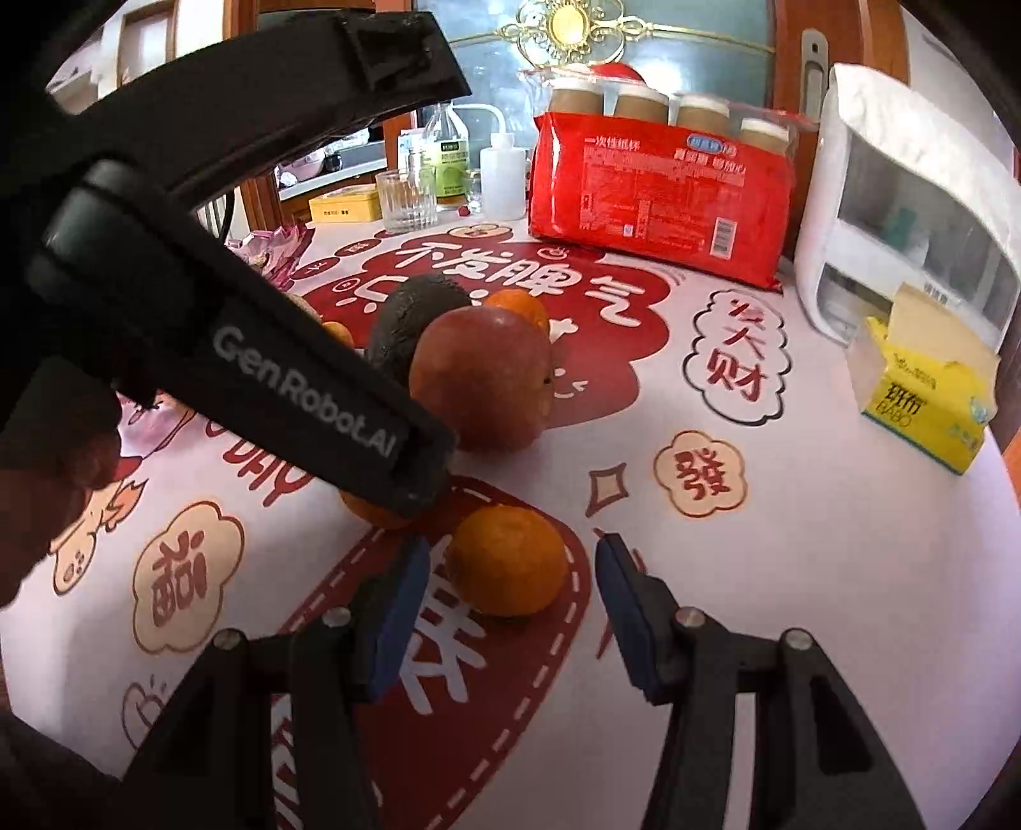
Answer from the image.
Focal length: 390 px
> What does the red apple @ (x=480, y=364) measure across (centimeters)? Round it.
6 centimeters.
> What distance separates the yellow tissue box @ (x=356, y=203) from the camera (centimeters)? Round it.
51 centimeters.
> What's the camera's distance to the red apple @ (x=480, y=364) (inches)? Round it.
6 inches.
